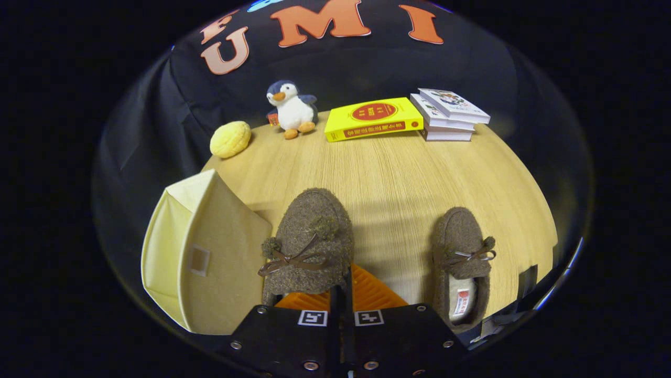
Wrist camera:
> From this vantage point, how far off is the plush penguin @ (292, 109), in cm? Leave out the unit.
45.9
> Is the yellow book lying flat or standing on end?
Lying flat
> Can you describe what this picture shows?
A wide-angle view shows a gripper holding a brown shoe over a wooden table, with another shoe, a cream box, a plush penguin, a round yellow item and some books around it.
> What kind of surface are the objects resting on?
They are resting on a light wood-grain tabletop.
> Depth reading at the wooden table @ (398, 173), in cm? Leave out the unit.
34.6
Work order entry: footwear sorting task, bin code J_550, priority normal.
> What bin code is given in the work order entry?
The bin code given is J_550.
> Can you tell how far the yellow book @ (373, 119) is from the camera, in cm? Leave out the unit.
40.3
